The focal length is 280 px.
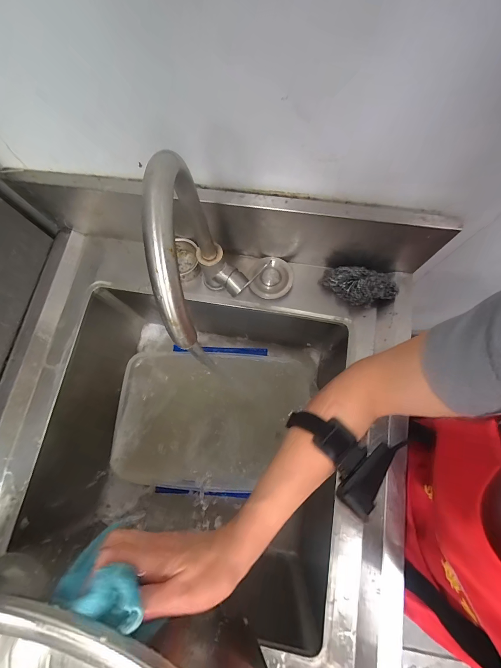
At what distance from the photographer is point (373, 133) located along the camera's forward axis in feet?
1.13

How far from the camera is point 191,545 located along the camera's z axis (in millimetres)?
241

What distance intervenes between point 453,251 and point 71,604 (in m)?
0.66

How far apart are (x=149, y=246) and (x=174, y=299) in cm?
4.2

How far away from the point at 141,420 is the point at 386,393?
534 mm

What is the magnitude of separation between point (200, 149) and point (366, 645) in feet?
2.41

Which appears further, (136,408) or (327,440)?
(136,408)

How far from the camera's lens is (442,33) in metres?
0.20

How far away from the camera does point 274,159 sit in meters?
0.38

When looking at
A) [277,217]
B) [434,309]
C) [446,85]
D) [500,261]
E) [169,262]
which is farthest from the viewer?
[434,309]

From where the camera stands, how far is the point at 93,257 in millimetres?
557

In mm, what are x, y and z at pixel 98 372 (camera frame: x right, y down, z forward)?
(-374, 94, 690)

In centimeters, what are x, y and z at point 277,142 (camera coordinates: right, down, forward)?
(3.3, -23.6, 34.5)

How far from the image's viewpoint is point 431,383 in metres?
0.23

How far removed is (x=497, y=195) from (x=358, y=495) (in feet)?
1.39

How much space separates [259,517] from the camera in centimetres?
26.3

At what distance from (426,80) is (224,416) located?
60.0 centimetres

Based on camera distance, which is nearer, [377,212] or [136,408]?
[377,212]

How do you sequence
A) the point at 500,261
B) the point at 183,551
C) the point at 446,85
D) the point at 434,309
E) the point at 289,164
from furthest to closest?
the point at 434,309, the point at 500,261, the point at 289,164, the point at 446,85, the point at 183,551

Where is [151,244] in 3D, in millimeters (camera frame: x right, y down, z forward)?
(-72, -65, 203)

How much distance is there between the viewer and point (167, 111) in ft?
1.14

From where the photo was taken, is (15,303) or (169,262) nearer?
(169,262)

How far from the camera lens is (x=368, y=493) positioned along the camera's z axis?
280mm
